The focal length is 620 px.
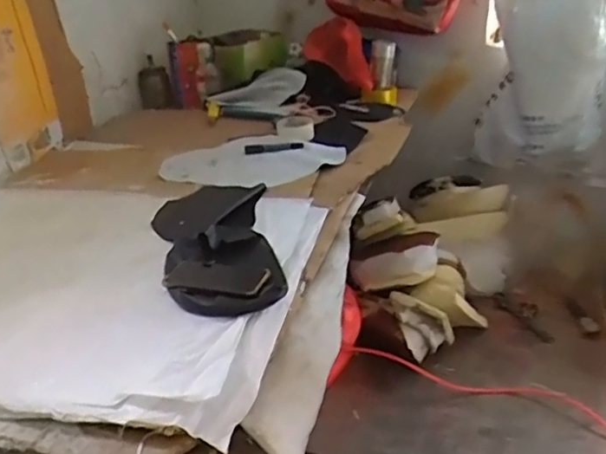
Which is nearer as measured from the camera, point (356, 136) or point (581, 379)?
point (356, 136)

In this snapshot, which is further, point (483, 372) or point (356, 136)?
point (483, 372)

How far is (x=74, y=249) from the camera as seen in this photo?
111.0 cm

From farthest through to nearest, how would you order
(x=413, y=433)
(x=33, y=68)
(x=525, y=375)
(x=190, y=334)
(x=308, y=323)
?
(x=525, y=375), (x=413, y=433), (x=33, y=68), (x=308, y=323), (x=190, y=334)

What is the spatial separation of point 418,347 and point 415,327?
0.196 feet

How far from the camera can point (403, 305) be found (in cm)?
178.1

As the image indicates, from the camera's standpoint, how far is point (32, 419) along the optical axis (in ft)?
2.57

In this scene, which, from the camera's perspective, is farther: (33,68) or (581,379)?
(581,379)

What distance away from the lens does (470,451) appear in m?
1.55

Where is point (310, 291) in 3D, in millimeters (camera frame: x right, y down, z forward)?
(13, 109, 1044)

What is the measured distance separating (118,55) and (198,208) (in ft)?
2.55

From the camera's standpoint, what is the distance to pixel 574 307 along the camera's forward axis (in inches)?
78.56

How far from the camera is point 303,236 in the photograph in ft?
3.64

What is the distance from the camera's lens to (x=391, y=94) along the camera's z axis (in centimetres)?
178.2

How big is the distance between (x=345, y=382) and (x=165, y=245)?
2.690ft

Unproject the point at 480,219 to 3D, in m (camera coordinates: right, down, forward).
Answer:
(0.577, -0.024, 2.017)

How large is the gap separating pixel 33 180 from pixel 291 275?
68.3cm

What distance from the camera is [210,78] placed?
1.85m

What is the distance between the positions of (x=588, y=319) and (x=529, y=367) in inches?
12.20

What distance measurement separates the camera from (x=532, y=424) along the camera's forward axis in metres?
1.62

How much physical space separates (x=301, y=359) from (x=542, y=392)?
1.01 meters

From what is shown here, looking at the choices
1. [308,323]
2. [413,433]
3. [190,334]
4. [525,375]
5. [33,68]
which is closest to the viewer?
[190,334]

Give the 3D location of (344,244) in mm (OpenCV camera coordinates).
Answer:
(77, 33, 1149)
